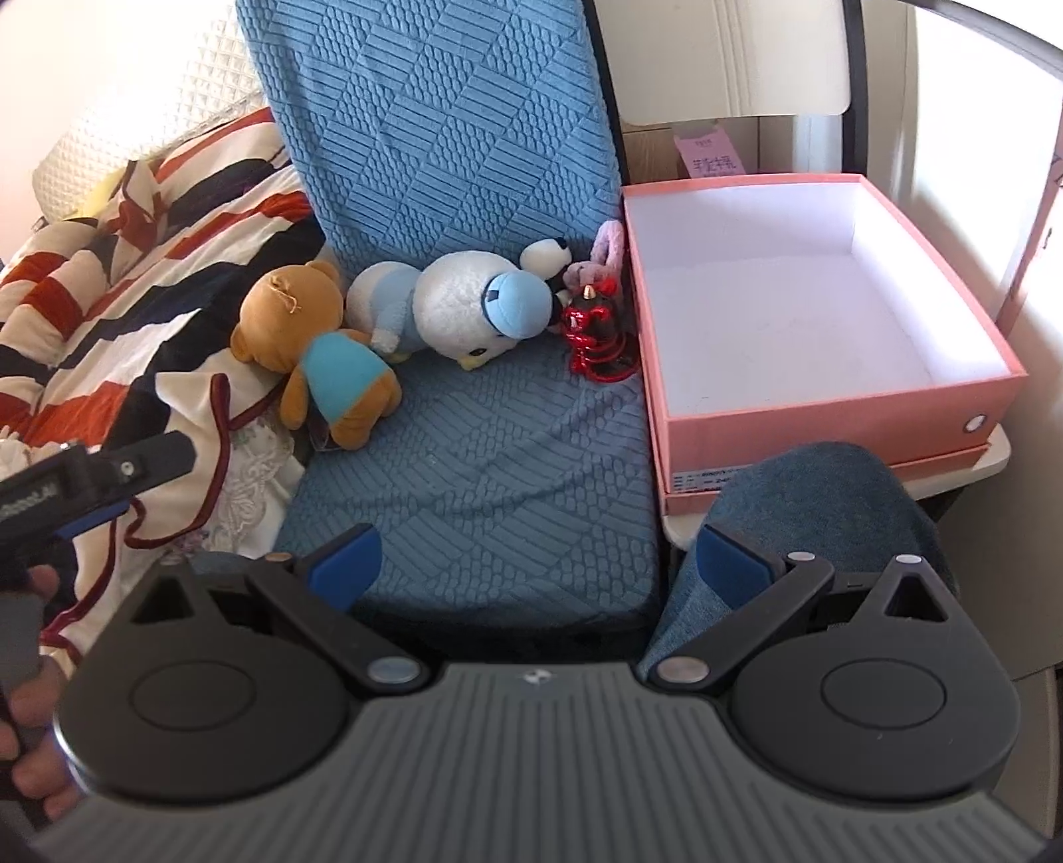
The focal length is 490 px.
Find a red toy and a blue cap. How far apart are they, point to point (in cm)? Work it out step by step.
Red toy: pixel (603, 352), depth ≈ 45.7 cm
Blue cap: pixel (518, 301), depth ≈ 43.9 cm
Offset across the image ≈ 9.1 cm
Depth offset = 45.7 - 43.9 = 1.8 cm
Total distance = sqrt(offset across the image^2 + depth offset^2) = sqrt(9.1^2 + 1.8^2) = 9.3 cm
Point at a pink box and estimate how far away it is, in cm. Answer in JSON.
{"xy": [798, 313], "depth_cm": 45.8}
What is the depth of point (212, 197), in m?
0.731
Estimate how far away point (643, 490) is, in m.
0.382
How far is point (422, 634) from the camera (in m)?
0.370
